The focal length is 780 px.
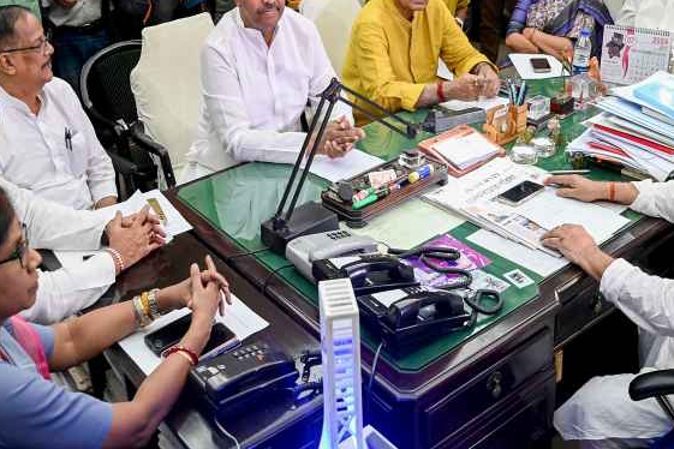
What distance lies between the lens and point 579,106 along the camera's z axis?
286 centimetres

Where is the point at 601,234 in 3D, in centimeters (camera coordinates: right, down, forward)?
(69, 3, 207)

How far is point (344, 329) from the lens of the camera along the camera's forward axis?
1.05 meters

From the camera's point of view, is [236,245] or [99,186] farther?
[99,186]

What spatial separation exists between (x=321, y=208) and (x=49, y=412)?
0.97 metres

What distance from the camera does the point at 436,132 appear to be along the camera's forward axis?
270 centimetres

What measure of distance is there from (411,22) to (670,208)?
1412 millimetres

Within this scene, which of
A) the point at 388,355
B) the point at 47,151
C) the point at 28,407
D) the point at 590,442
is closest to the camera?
the point at 28,407

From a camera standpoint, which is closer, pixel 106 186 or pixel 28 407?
pixel 28 407

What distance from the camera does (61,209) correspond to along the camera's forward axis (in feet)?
7.13

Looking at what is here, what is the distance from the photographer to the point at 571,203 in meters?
2.21

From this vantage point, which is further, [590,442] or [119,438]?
[590,442]

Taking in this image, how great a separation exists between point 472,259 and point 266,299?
0.52 m

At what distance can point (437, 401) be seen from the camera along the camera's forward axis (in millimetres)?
1655

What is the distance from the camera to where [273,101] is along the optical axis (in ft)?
9.12

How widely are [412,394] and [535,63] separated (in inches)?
78.8

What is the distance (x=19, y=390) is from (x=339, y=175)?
1.27m

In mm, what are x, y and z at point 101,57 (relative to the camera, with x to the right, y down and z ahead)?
(-964, -686, 3166)

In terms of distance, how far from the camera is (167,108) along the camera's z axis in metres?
3.17

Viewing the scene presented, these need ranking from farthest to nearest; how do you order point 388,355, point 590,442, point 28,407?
point 590,442 > point 388,355 > point 28,407

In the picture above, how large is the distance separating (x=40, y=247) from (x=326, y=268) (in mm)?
825

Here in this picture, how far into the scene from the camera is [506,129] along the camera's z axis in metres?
2.56

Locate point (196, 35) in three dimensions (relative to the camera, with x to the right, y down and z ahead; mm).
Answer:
(-592, -797, 3254)
